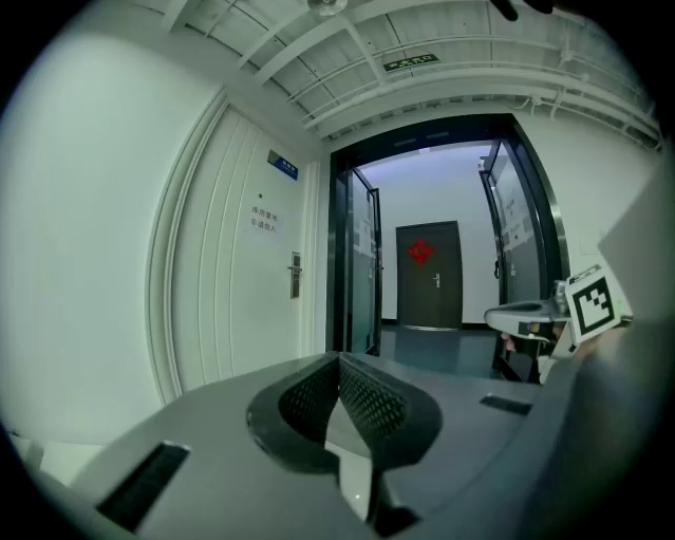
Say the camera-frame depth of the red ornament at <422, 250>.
Measured from the camera, the red ornament at <422, 250> is 341.5 cm away.

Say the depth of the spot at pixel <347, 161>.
Measured from the camera, the spot at pixel <347, 161> is 159.9 cm away.

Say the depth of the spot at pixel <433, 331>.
Measured from the camera, the spot at pixel <433, 331> is 312.3 cm away.

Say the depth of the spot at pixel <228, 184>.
Measured from the camera, the spot at pixel <228, 184> is 74.1 cm away.

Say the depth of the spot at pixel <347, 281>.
Measured from the camera, the spot at pixel <347, 281> is 141.1 cm away.

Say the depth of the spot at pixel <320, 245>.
Measured from the camera, the spot at pixel <320, 245> is 140.5 cm away.

